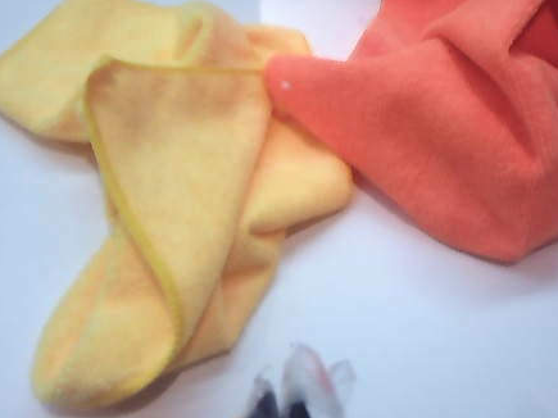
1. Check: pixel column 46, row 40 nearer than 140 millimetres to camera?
No
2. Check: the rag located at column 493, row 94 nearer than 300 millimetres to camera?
Yes
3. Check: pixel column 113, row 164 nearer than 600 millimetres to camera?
Yes
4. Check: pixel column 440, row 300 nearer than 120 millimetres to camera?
No
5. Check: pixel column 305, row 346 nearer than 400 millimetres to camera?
Yes
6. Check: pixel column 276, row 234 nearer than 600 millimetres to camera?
Yes
